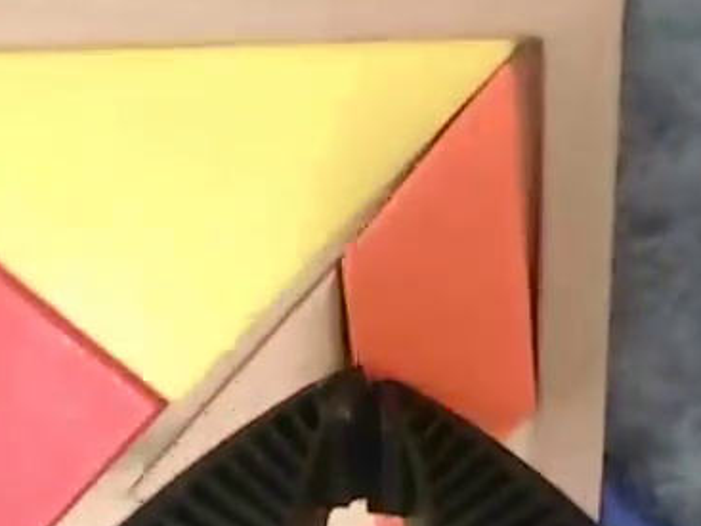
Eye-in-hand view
Operator: Determine the distance from the spot at pixel <276, 150> to the spot at pixel <31, 394>. Report lengths in millimetres. Answer in JSON.
Robot: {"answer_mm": 50}
Operator: Depth of the spot at pixel <276, 150> from the viewer (millimetres)? Answer in JSON.
Robot: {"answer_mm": 115}
Operator: Tell me how far into the scene the spot at pixel <405, 190> sits, measured from the camera. Report lengths in millimetres. Answer in JSON.
Robot: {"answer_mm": 115}
Operator: What's the depth to the spot at pixel <646, 41> (millimetres)? Answer in JSON.
Robot: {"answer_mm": 114}
Operator: Who's closer to the camera, the spot at pixel <684, 479> or the spot at pixel <245, 60>? Answer in JSON.
Robot: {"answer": "spot at pixel <245, 60>"}
Operator: Is distance camera to the spot at pixel <52, 211> smaller than 200 mm? Answer in JSON.
Robot: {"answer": true}
